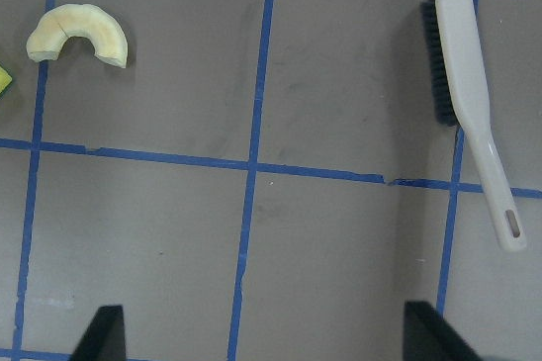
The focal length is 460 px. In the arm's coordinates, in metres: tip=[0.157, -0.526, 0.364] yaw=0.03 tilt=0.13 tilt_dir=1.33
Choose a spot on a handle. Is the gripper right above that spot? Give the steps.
Handle: pixel (507, 225)
Going straight down, the gripper lands at: (228, 208)
Offset right in the picture: about 0.290 m
Offset up in the picture: about -0.019 m
Picture right, in the arm's axes = (cos(yaw), sin(yaw)) = (cos(0.03), sin(0.03)) = (1.000, 0.030)
Picture up, in the arm's axes = (-sin(yaw), cos(yaw)) = (-0.030, 1.000)
Move = offset right * picture right + offset up * picture up = 0.290 * (1.000, 0.030) + (-0.019) * (-0.030, 1.000) = (0.291, -0.010) m
New position = tip + move = (0.157, -0.526) + (0.291, -0.010) = (0.448, -0.536) m
Distance to move = sqrt(0.291^2 + (-0.010)^2) = 0.291 m
Lined up (within 0.02 m)? 0.291 >= 0.02, so no
